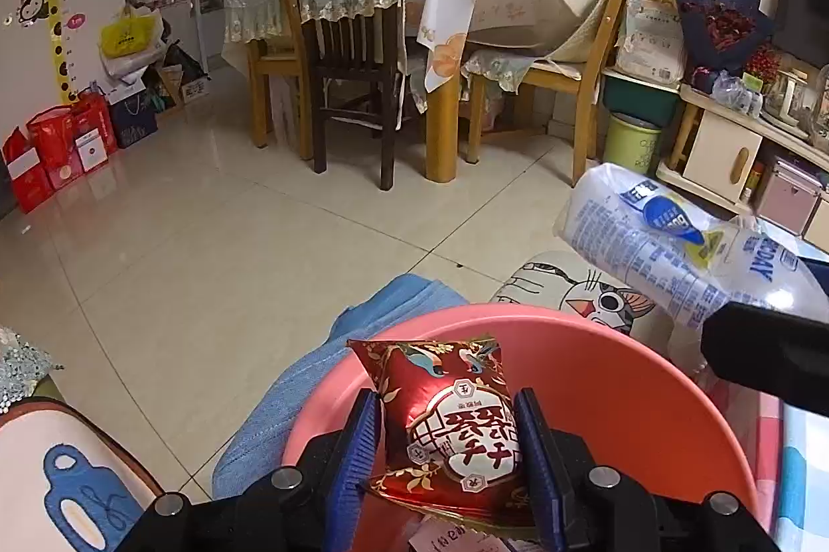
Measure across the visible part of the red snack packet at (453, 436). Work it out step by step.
Real span: about 3.3 cm
Endpoints: (385, 446), (515, 428)
Span in the image = sqrt((515 - 385)^2 + (446 - 428)^2) = 131 px
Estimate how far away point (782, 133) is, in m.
0.998
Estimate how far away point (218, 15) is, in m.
2.998
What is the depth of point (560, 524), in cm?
6.9
